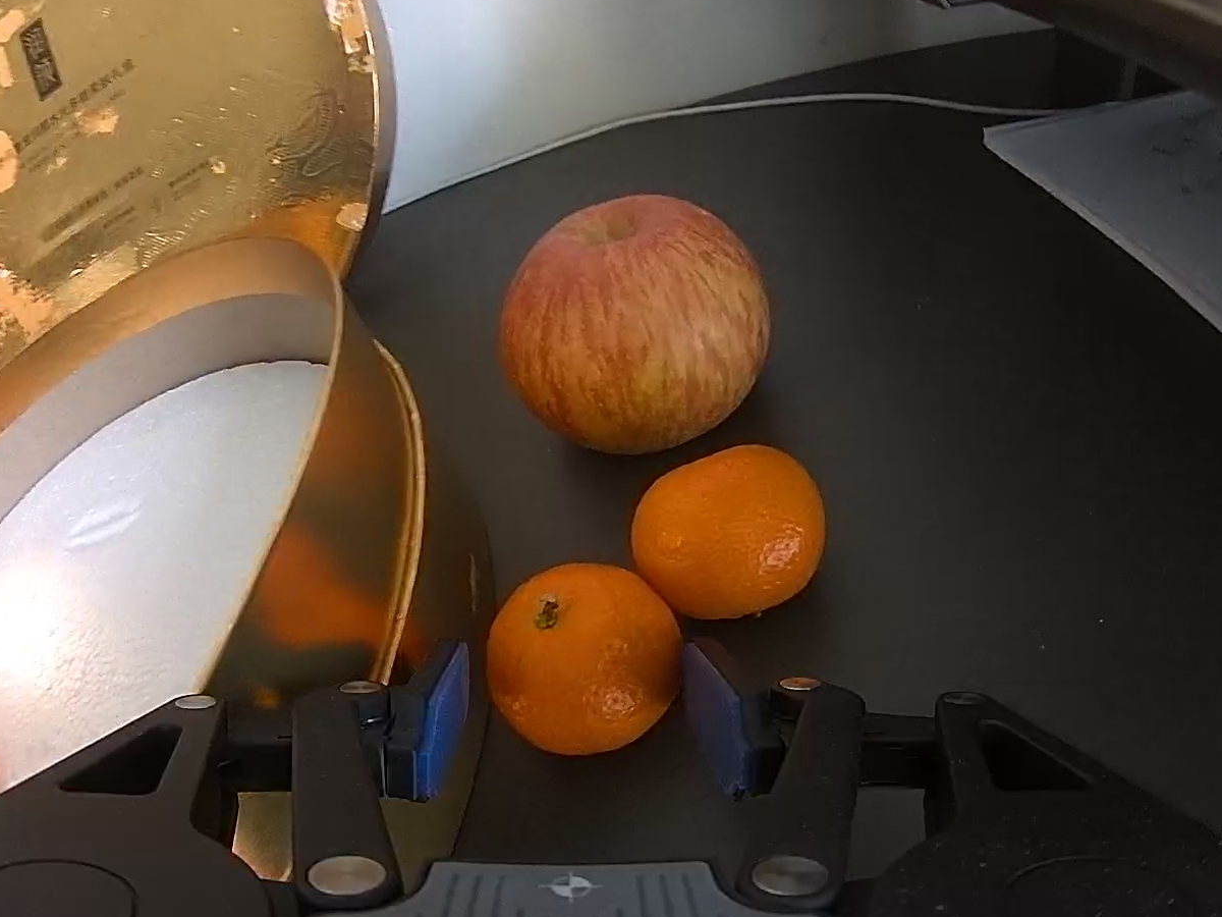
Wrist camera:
(1) Which direction, right or left as seen in the image, should the apple be nudged to get it farther from the round gold lid?
Solution: right
(2) In an upside-down mirrored copy of this picture, flipped only top to bottom, which half holds the round gold lid: left or right?
Solution: left
(3) In a camera frame with z pointing forward, is the z-offset from the apple to the round gold lid negative or positive?
Solution: positive
